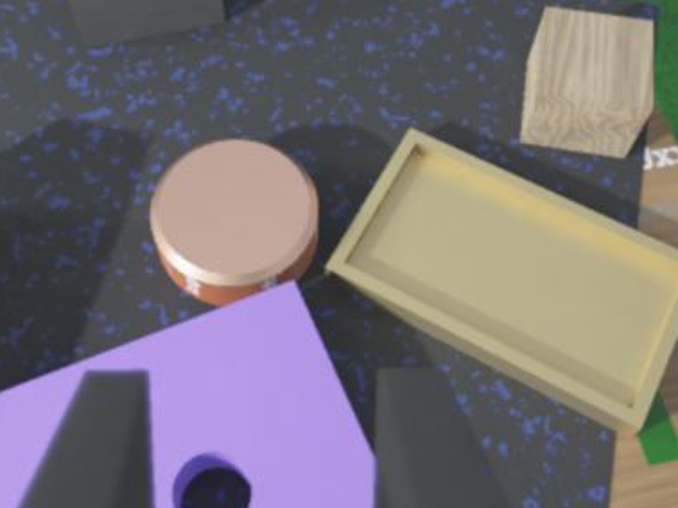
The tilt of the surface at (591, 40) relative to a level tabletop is 0 deg.
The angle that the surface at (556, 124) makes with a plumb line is 0 deg.
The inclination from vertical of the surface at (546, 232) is 90 deg.
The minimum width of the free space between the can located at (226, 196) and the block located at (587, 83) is 125 millimeters.
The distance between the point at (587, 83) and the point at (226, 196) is 196 millimeters.
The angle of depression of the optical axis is 65 deg.
